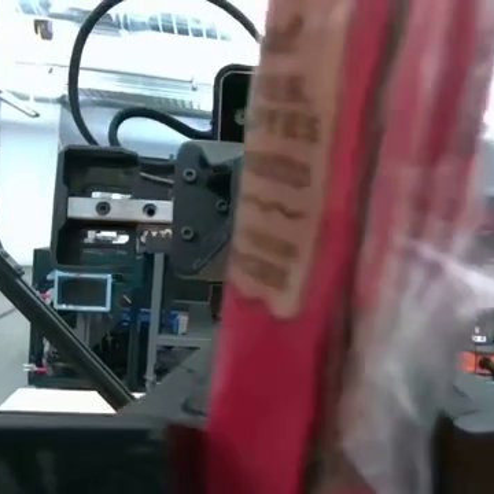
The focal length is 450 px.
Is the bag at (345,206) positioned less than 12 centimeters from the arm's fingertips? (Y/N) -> Y
